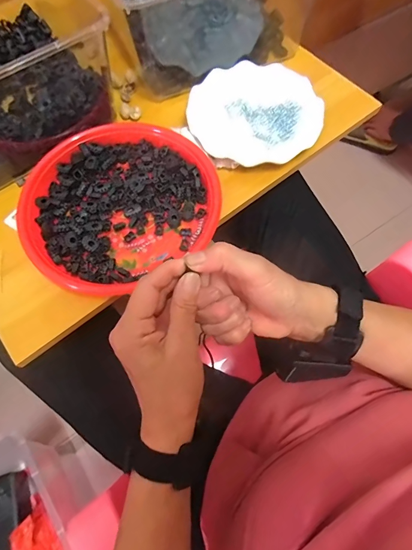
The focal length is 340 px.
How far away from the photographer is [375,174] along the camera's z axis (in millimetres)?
1079

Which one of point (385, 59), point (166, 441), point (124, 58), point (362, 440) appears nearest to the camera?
point (166, 441)

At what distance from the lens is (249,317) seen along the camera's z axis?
308 millimetres

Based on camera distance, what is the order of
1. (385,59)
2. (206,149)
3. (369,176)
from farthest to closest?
(385,59) > (369,176) > (206,149)

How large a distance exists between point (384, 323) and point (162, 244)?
251mm

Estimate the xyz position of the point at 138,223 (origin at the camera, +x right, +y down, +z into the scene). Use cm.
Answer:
(-8.4, -6.4, 42.4)

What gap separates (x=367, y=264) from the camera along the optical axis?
1.13 meters

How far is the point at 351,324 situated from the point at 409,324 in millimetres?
57

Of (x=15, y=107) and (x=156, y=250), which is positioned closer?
(x=156, y=250)

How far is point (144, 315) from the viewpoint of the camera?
0.823 ft

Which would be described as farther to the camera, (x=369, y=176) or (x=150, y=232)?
(x=369, y=176)

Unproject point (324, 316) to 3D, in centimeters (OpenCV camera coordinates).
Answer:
(10.1, 3.5, 29.1)

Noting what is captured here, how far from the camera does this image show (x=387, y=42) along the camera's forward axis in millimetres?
1364

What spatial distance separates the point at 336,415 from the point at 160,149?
37.6 cm

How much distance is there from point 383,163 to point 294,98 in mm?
731

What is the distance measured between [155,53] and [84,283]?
371 millimetres

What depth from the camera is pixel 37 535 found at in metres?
0.49

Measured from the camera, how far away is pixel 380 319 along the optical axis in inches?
11.74

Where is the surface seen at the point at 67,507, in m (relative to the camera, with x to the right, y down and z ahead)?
(-0.198, 0.333, 0.489)

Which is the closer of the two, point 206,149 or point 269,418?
point 269,418

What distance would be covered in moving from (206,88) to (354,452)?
48.6 cm

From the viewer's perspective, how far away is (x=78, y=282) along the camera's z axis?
1.249 feet

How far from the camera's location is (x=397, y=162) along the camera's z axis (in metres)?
1.10
